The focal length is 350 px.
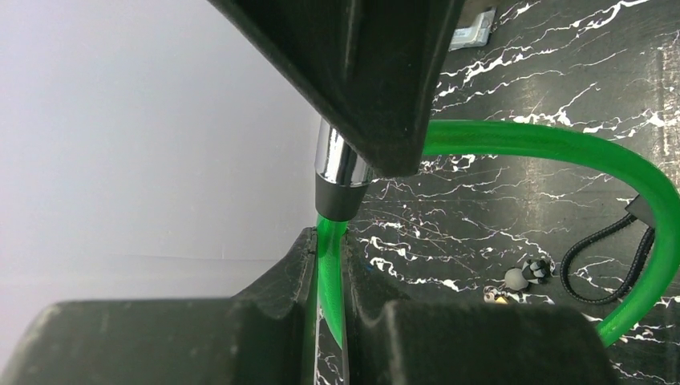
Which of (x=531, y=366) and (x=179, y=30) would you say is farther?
(x=179, y=30)

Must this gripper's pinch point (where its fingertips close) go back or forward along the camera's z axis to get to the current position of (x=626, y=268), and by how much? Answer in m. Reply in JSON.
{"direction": "forward", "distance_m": 0.198}

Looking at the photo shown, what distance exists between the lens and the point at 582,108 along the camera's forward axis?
1.287 feet

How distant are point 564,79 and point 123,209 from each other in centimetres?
69.7

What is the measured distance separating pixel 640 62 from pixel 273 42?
0.443m

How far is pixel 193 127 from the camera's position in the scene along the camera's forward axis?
0.680m

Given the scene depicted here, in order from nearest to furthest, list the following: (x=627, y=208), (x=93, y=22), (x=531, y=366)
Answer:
(x=531, y=366) < (x=627, y=208) < (x=93, y=22)

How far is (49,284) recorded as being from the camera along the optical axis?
548mm

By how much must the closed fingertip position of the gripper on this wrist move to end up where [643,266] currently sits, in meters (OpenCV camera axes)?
(0.308, 0.052, 0.189)

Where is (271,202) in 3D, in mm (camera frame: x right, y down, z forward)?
(-138, 15, 771)

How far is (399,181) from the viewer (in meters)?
0.625

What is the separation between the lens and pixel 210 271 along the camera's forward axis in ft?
2.264

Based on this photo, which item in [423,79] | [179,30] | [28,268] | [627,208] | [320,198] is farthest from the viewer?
[179,30]

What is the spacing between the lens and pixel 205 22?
70.0 cm

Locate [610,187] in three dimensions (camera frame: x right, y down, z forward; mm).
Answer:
(294, -9, 364)

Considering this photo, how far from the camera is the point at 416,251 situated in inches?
22.75

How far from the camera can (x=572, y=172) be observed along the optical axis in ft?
1.297

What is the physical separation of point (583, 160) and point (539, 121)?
35.4 centimetres

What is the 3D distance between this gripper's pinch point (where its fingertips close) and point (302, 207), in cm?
67.0

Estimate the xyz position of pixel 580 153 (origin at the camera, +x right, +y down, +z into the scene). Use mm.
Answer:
(91, -16, 127)

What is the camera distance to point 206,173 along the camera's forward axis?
0.692 metres

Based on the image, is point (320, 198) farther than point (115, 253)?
No

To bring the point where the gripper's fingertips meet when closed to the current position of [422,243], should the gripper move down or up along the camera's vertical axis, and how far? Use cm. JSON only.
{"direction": "down", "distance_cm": 6.0}

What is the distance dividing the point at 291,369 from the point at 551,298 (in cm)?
44.2

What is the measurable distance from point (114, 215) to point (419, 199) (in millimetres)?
529

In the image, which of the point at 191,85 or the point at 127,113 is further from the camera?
the point at 191,85
